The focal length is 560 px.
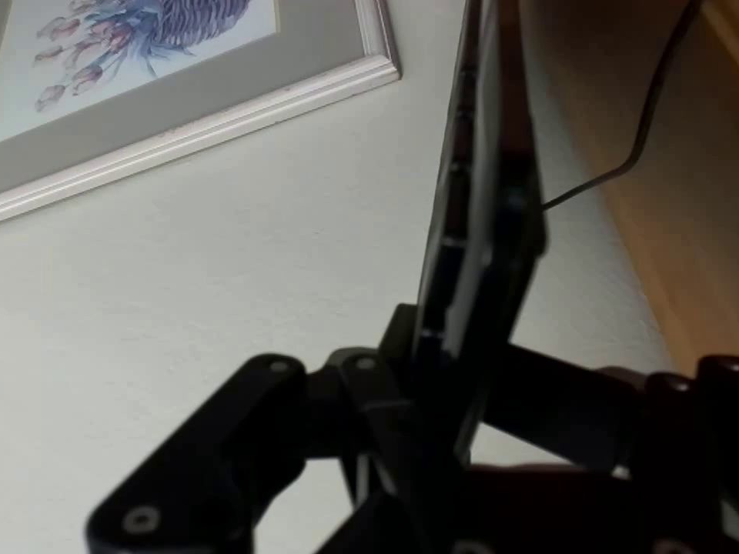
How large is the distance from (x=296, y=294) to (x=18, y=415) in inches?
11.42

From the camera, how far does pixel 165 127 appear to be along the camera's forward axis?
1.906 feet

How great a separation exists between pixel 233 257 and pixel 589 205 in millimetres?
290

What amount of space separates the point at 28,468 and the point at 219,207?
284mm

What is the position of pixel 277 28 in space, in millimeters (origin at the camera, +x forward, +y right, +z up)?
(591, -97, 263)

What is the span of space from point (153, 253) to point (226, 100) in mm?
174

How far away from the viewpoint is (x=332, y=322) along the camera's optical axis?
17.25 inches

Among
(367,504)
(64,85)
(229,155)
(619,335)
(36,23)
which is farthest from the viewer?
(36,23)

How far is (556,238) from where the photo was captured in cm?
41.4

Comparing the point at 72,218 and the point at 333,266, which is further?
the point at 72,218

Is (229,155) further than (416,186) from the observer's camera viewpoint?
Yes

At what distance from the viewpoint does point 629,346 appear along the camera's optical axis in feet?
1.203

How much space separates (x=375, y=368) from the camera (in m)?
0.127

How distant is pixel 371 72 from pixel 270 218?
162 millimetres

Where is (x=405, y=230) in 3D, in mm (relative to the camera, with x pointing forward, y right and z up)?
(452, 28, 37)

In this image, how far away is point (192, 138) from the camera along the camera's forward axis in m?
0.552

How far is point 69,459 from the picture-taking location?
46.2 cm

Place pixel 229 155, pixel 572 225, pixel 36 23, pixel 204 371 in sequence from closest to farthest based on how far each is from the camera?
1. pixel 572 225
2. pixel 204 371
3. pixel 229 155
4. pixel 36 23

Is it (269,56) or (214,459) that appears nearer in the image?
(214,459)

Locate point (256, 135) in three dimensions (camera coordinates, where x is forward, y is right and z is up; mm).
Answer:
(547, -111, 139)

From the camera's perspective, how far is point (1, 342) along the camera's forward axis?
0.545 metres

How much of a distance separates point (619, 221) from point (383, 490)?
0.346 meters

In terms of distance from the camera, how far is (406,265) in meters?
0.439
